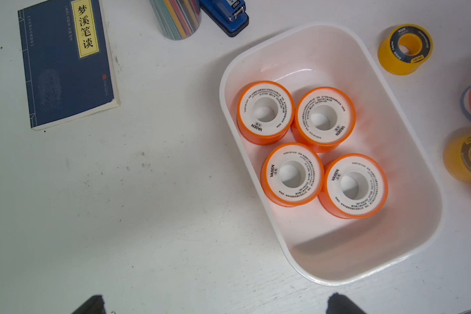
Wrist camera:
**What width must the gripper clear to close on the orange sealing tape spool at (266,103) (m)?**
About 0.067 meters

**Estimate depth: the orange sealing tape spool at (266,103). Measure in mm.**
About 285 millimeters

